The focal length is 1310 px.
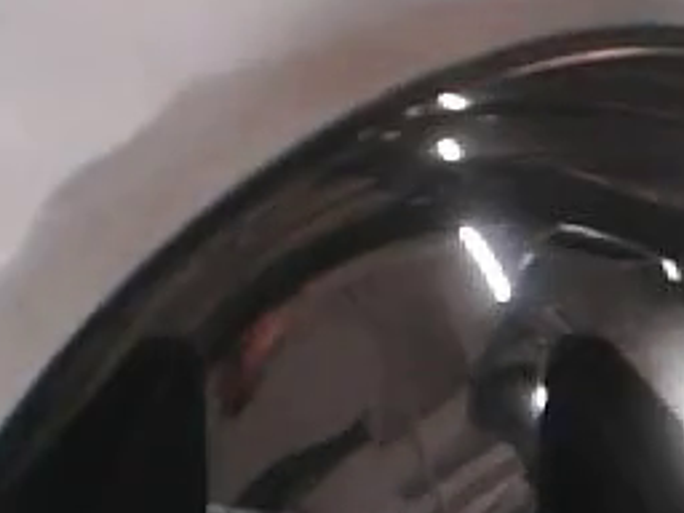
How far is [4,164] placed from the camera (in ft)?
0.481

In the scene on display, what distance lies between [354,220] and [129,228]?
29mm

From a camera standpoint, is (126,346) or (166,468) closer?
(166,468)

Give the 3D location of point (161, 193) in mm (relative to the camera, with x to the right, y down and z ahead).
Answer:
(-21, -7, 156)

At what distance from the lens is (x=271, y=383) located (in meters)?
0.167

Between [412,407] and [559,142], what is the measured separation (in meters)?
0.040

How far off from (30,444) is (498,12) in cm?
7.9

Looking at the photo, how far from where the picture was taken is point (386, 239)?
0.169 meters

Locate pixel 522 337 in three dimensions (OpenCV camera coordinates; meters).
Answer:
(0.024, 0.011, 0.178)

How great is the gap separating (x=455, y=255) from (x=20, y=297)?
0.182 feet

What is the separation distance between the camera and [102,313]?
159mm

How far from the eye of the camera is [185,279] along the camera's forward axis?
161mm

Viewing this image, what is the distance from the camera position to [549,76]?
6.82 inches

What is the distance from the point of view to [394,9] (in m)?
0.161

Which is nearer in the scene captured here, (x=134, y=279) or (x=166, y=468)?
(x=166, y=468)

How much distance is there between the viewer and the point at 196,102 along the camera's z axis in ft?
0.506

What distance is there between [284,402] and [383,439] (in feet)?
0.047

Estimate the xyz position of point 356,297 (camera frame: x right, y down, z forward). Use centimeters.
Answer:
(0.2, 0.5, 16.9)

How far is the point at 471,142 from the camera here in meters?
0.171

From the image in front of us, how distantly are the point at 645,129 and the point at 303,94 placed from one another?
0.168ft
